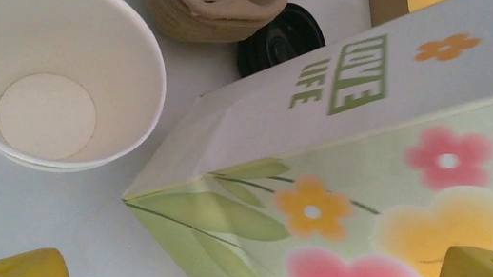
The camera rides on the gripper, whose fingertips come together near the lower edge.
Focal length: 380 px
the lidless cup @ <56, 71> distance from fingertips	221 mm
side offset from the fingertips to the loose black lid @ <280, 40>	28 mm to the right
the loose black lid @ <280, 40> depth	362 mm
